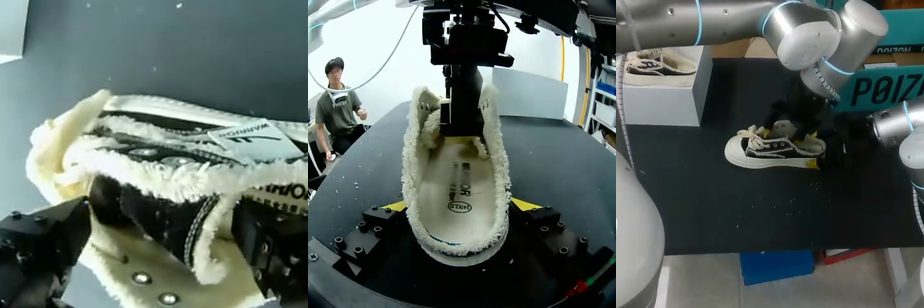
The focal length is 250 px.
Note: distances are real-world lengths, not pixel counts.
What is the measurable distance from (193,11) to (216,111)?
7.3 cm

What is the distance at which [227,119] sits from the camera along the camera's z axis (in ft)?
0.476

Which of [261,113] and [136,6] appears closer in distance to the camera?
[261,113]

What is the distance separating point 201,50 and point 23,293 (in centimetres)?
16.3

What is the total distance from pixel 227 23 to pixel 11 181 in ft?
1.094

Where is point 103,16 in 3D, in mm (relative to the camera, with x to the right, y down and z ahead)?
(-45, -118, 184)

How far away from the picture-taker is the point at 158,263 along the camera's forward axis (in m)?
0.121

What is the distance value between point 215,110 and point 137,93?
2.44 inches

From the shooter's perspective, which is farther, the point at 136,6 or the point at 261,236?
the point at 136,6

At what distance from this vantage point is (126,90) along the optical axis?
186 mm

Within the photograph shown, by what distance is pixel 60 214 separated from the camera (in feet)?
0.297

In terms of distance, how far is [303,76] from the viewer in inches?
4.91

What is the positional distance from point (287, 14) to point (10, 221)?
0.598 feet

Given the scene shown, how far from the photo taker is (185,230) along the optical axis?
3.92 inches

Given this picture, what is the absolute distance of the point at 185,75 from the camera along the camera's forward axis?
16.2 cm

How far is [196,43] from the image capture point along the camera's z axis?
0.153 meters

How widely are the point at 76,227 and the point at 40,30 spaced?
0.759 feet

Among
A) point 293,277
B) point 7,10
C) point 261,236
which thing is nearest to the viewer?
point 293,277

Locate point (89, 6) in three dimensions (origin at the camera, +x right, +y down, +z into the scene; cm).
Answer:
(-6.2, -13.4, 19.0)

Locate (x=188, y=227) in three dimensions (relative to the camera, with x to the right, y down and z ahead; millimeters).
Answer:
(14, 31, 99)

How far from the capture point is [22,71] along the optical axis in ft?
0.833

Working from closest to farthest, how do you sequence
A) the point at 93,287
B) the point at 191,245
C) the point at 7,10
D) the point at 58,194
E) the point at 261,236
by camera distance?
1. the point at 261,236
2. the point at 191,245
3. the point at 58,194
4. the point at 7,10
5. the point at 93,287

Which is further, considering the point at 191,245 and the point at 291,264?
the point at 191,245
